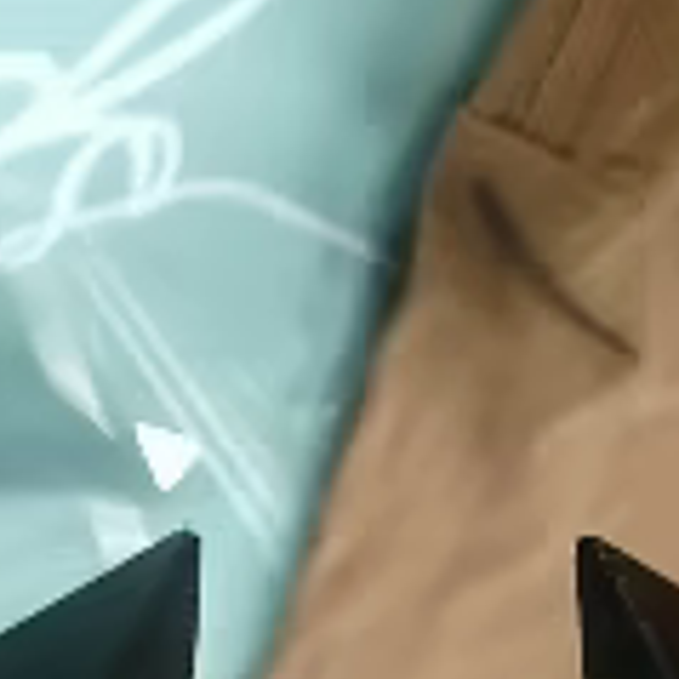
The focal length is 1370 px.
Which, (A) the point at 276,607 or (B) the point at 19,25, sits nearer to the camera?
(B) the point at 19,25

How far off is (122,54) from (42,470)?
0.192 feet

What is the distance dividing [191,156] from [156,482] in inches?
2.06

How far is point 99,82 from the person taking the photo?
142mm

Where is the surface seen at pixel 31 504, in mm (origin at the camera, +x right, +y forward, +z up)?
(-39, 177, -21)

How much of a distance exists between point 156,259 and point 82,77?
28mm

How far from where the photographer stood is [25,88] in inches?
5.42

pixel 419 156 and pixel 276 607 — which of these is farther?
pixel 276 607

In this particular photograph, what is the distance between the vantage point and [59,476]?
0.177 meters

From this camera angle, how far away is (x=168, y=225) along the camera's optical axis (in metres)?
0.160

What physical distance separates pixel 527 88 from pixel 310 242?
35 millimetres

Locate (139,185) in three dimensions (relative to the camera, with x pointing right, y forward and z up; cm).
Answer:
(-2.2, 15.4, 1.7)

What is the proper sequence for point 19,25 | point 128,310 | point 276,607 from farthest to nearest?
point 276,607 → point 128,310 → point 19,25

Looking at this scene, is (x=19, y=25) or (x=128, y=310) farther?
(x=128, y=310)

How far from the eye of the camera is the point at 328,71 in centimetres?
15.8

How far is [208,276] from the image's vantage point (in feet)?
0.554

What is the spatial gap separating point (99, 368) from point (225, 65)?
0.042 metres

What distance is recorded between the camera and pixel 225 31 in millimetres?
146

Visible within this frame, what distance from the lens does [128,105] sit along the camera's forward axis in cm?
14.6

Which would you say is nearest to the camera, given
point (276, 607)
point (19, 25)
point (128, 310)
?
point (19, 25)

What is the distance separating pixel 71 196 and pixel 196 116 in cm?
1.6

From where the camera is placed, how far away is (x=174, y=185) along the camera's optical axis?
0.514ft

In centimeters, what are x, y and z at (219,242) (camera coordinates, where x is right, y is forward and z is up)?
(-1.4, 16.6, 1.2)
